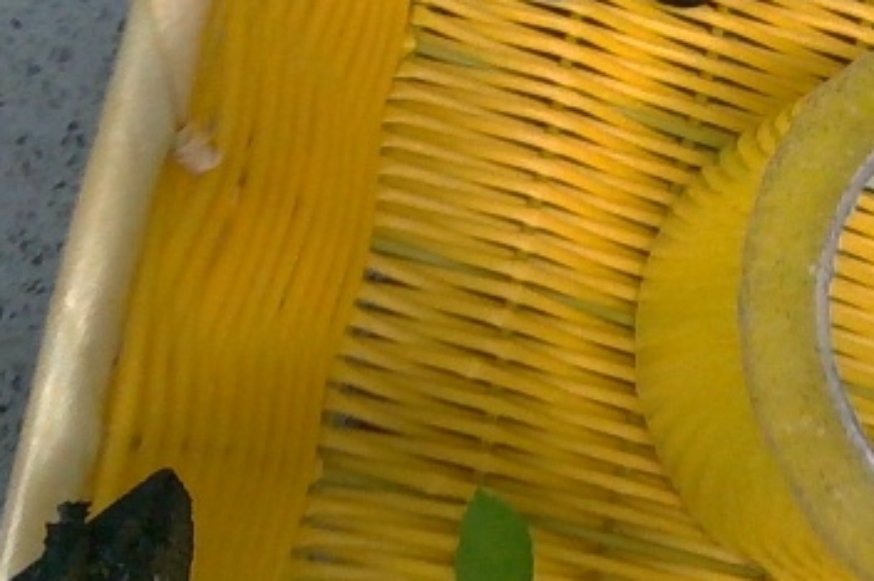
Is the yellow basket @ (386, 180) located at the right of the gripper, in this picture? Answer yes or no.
no
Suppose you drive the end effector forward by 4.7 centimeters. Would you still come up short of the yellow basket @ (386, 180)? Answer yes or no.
yes
